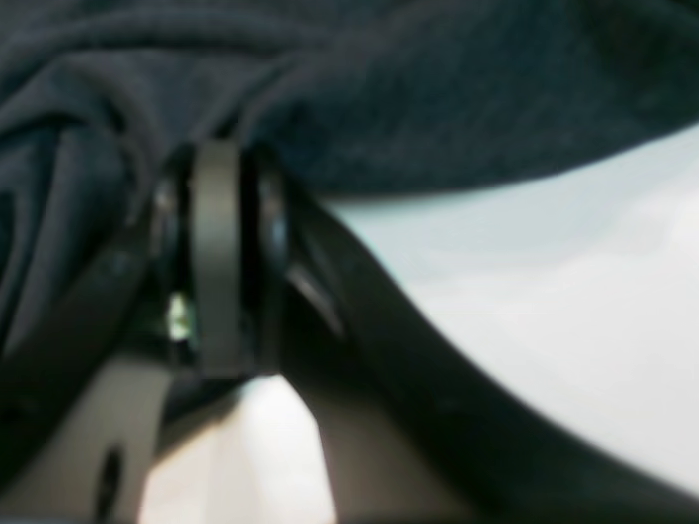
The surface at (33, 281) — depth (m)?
approximately 0.131 m
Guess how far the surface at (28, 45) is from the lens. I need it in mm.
approximately 144 mm
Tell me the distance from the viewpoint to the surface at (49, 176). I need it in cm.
approximately 13.8 cm
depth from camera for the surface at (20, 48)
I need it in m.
approximately 0.145 m
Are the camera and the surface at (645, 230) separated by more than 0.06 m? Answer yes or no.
yes
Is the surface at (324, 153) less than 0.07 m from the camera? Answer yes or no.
no
